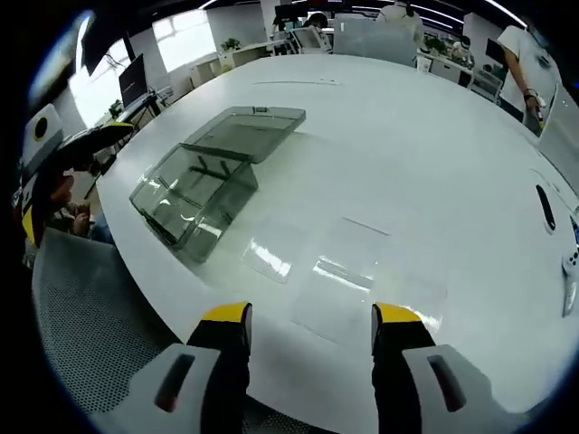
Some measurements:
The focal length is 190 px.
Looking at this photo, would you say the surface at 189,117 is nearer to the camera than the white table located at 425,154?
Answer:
No
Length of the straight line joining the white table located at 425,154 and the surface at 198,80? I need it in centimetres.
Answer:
480.6 cm
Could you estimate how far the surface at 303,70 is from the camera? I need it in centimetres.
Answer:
52.0 cm
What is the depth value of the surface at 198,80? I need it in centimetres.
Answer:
289.9 cm
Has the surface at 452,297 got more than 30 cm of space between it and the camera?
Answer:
No
